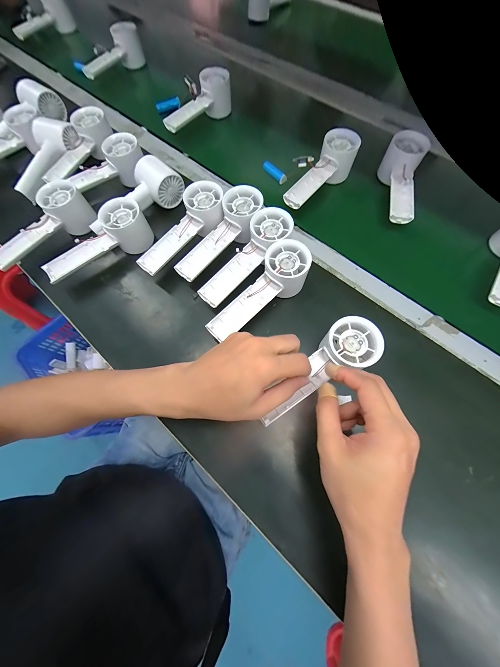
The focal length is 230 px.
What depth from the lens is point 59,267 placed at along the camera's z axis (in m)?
0.335

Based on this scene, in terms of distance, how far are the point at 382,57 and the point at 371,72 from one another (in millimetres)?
48

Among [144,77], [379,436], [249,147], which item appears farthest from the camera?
[249,147]

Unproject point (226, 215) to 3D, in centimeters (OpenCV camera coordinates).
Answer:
(-3.5, -17.3, 33.8)

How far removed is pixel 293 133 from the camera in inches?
57.36

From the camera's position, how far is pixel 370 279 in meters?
0.340

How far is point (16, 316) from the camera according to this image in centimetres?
91.2

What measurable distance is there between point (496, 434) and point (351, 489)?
0.759 feet

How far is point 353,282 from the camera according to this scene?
13.30 inches

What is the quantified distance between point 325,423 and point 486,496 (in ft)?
0.725

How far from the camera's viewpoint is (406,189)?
0.368 metres

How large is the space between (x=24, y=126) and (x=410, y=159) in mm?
658

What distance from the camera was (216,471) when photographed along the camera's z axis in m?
0.261

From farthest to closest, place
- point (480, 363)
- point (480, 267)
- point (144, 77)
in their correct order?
1. point (144, 77)
2. point (480, 267)
3. point (480, 363)

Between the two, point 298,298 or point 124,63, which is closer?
point 298,298

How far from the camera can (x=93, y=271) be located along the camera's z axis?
1.212ft

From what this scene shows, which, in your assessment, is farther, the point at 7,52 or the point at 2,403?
the point at 7,52

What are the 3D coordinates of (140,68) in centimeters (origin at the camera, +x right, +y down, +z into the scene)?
(-27.9, -67.1, 58.6)

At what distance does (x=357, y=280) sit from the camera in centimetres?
33.9

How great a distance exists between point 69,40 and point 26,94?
0.357 m

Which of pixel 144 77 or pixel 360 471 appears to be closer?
pixel 360 471

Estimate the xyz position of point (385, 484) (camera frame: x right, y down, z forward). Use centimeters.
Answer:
(9.6, 10.6, 16.3)

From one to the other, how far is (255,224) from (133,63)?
63.2 cm
